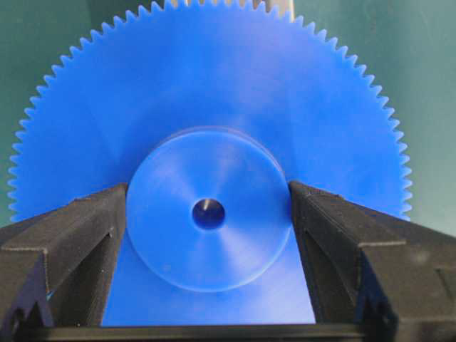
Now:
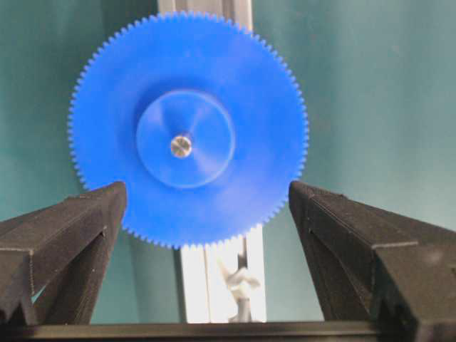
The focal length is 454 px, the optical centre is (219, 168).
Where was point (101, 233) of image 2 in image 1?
on the gripper
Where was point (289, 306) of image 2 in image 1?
out of view
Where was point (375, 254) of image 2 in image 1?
on the gripper
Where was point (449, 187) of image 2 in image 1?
out of view
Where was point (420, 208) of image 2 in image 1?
out of view
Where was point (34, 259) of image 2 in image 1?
on the gripper
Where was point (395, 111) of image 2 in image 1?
out of view
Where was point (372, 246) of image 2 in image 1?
on the gripper
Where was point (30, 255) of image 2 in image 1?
on the gripper
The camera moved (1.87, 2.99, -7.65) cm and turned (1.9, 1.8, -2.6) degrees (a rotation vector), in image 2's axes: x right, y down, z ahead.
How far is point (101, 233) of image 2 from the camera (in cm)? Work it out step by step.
Match in image 1: it moves with the camera, so can't triangulate
Depth: about 14.3 cm
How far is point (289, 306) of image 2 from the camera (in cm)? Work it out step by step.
Match in image 1: out of view, so can't triangulate
Depth: about 36.2 cm
